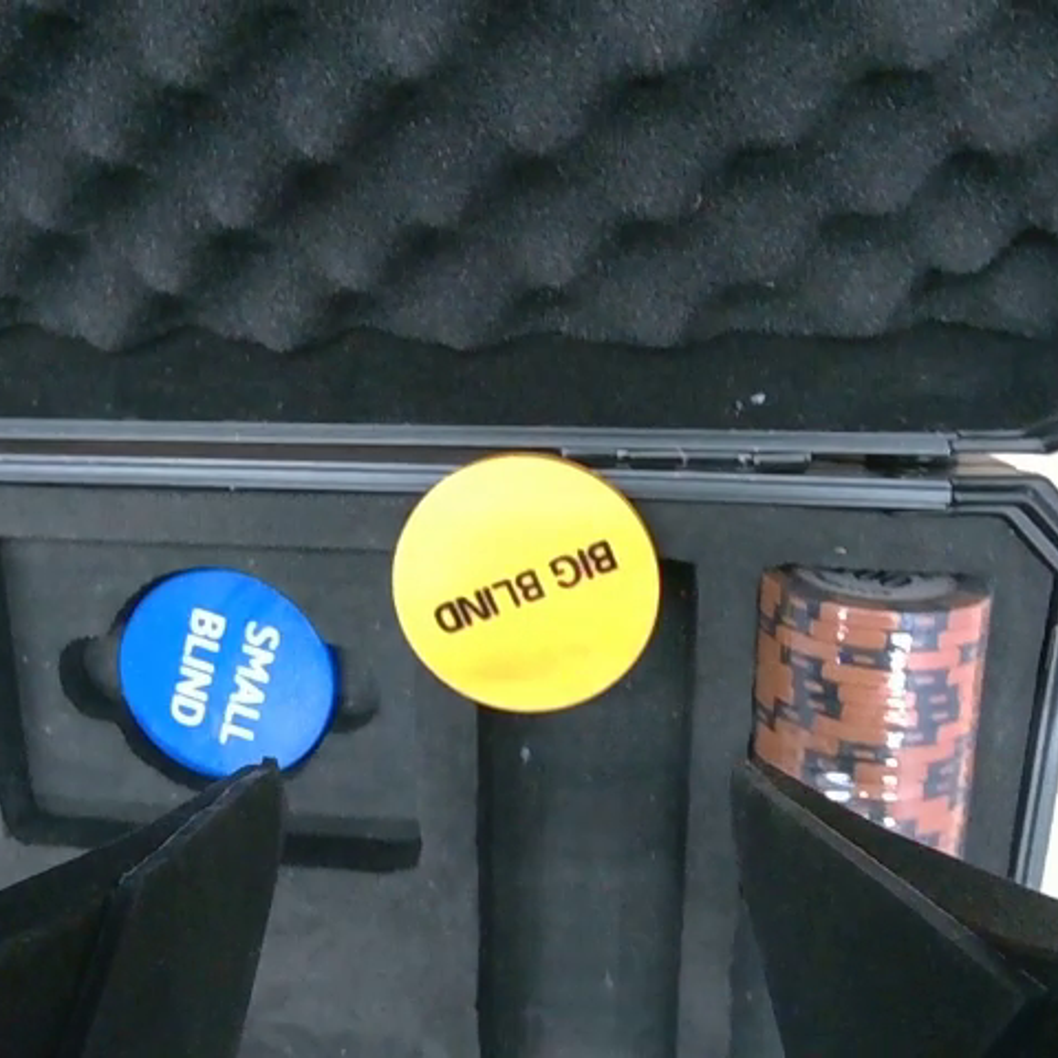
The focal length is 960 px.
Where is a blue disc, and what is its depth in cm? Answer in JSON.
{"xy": [228, 671], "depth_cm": 20.6}
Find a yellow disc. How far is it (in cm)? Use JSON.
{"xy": [527, 567], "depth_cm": 17.0}
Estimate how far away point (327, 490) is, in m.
0.177
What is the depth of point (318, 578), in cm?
19.3
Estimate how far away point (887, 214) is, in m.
0.148
